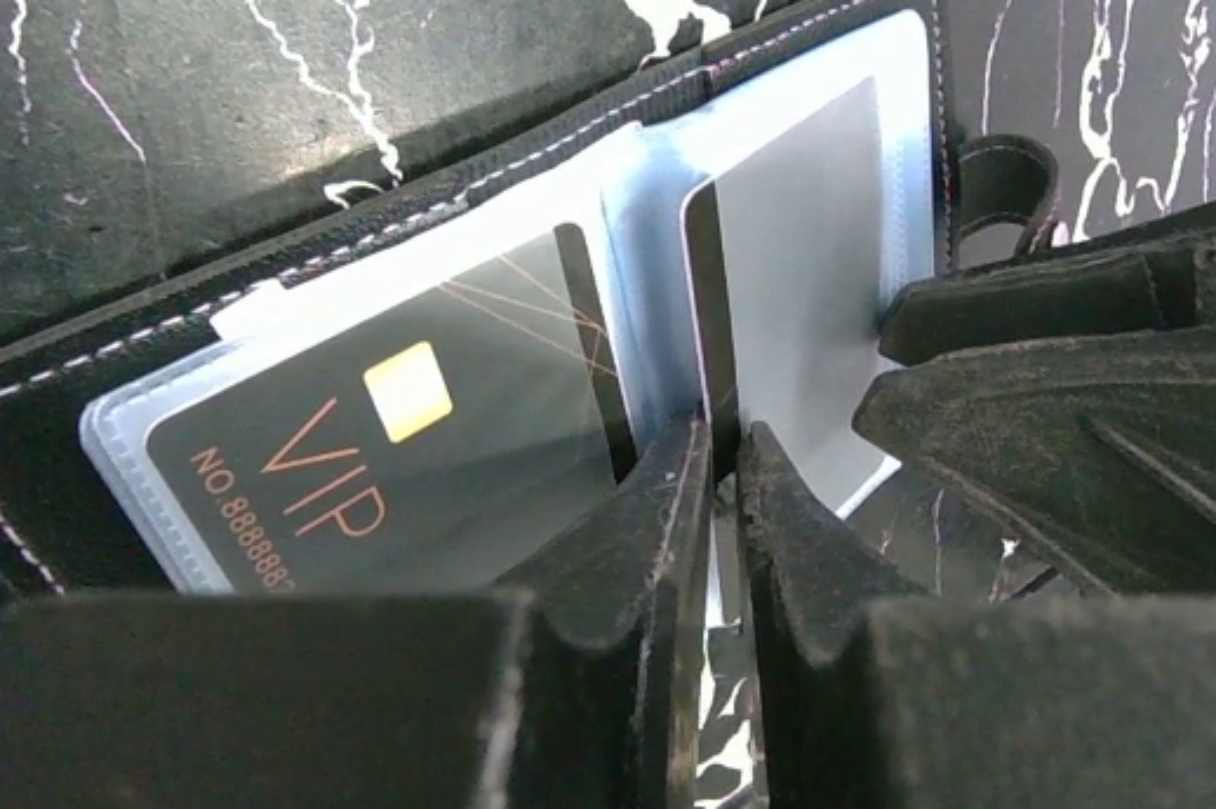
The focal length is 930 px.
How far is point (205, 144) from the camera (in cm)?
9.7
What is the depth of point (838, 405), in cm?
17.0
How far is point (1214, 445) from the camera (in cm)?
13.0
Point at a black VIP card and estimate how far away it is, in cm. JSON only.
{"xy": [429, 443], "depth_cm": 11.5}
